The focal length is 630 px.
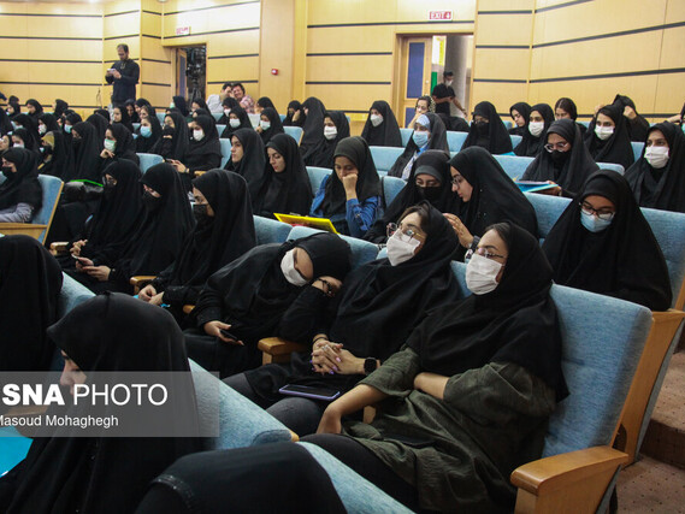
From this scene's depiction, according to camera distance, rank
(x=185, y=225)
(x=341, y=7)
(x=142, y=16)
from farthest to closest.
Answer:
1. (x=142, y=16)
2. (x=341, y=7)
3. (x=185, y=225)

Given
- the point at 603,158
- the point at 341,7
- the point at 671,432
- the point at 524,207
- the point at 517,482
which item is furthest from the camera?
the point at 341,7

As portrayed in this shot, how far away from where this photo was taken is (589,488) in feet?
5.10

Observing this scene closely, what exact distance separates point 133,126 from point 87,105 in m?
5.30

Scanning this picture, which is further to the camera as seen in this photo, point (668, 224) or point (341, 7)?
point (341, 7)

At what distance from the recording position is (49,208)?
4750 mm

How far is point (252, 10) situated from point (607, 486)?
9.96 meters

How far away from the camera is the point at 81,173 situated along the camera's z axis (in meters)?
6.47

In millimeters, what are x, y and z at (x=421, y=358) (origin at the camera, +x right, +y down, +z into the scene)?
(245, 312, 1948)

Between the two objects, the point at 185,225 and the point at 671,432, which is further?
the point at 185,225

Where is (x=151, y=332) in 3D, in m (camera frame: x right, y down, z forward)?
(-0.38, 0.15, 1.24)

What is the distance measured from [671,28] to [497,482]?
5.64 m

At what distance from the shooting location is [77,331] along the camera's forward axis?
4.15ft

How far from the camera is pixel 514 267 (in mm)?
1851

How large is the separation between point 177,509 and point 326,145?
18.7ft

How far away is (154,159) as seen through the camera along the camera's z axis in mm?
5425

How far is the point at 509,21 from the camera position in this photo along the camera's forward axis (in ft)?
25.7

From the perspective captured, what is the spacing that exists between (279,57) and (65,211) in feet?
18.7

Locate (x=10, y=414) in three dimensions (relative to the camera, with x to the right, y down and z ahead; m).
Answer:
(-1.01, 0.48, 1.90)

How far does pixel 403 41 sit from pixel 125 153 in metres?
4.96

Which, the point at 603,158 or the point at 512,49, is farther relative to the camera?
the point at 512,49

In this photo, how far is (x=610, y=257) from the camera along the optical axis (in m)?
2.44

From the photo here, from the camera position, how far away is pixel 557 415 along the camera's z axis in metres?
1.71
